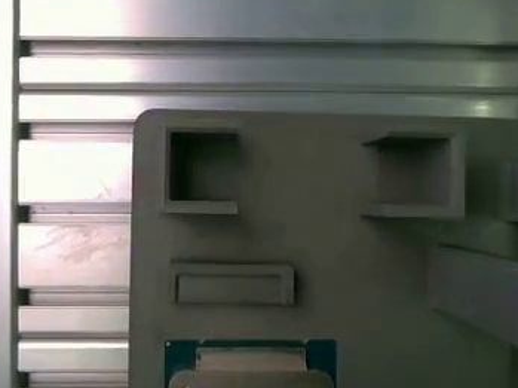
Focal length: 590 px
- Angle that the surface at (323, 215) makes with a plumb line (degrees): 89
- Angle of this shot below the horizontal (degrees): 84
